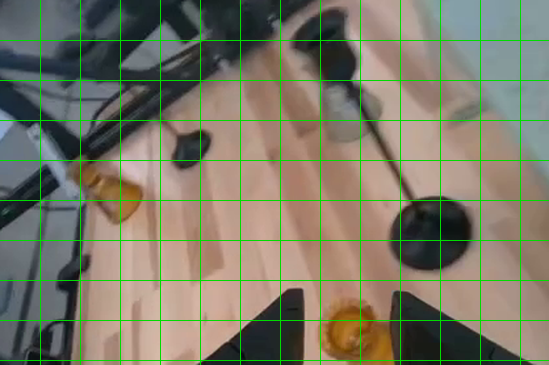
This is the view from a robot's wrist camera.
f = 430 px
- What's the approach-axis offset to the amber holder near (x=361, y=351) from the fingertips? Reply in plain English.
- Looking down the gripper's axis, the fingertips are behind the amber holder near (x=361, y=351) by 11.3 cm.
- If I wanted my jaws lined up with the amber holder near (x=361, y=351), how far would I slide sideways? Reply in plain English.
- Measured left/right from the fingertips, the amber holder near (x=361, y=351) sits 2.1 cm to the right.
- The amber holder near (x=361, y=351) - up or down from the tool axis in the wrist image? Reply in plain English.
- To point right at the amber holder near (x=361, y=351), the image-frame shift for the gripper is down.
